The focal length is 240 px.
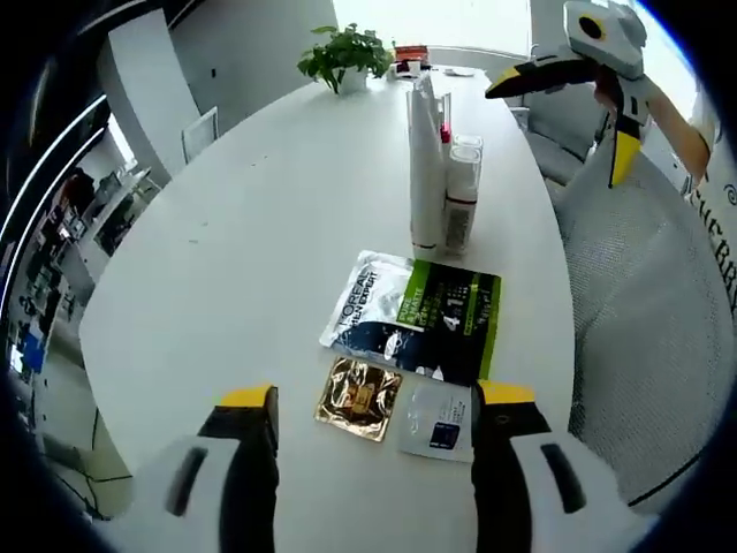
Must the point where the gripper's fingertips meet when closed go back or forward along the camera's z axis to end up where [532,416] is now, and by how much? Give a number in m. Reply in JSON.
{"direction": "back", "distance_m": 0.058}

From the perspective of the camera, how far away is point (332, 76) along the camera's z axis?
702 millimetres

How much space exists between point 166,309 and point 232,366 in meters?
0.19

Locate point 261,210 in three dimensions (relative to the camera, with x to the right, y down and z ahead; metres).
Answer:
(-0.188, -0.109, 0.368)

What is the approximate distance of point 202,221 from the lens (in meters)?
0.40

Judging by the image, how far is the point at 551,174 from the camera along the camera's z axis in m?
0.97

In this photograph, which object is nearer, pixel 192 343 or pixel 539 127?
pixel 192 343

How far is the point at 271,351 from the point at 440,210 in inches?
8.40

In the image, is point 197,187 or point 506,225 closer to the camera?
point 506,225

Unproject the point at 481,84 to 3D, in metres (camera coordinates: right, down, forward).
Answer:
(0.491, -0.867, 0.767)

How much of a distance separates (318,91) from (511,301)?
125.2 centimetres

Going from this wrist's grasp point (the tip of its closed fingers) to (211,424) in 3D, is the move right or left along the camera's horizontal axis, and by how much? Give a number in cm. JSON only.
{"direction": "left", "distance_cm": 5.6}

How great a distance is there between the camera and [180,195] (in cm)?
52.3

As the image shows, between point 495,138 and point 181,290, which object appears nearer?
point 181,290

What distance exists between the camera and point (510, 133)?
1.419 feet

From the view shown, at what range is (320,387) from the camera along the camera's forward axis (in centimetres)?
20.0

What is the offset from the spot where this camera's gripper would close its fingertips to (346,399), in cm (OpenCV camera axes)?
(-2.2, 5.7, 6.7)

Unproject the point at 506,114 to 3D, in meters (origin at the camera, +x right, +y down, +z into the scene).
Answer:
(0.384, -0.466, 0.513)

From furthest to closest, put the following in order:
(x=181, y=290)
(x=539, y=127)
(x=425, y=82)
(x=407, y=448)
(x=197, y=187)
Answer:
(x=539, y=127) > (x=197, y=187) > (x=181, y=290) > (x=407, y=448) > (x=425, y=82)

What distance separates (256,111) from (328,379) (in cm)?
319.3

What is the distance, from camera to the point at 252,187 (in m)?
0.42

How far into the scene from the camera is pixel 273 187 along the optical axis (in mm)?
406

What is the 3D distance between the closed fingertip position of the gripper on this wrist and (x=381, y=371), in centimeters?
8.5

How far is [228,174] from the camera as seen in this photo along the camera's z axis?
499 mm

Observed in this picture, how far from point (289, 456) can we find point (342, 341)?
4.92 inches

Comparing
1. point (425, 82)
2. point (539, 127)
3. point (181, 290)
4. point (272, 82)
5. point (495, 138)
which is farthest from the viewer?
point (272, 82)

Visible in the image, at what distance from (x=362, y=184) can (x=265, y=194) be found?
0.607 ft
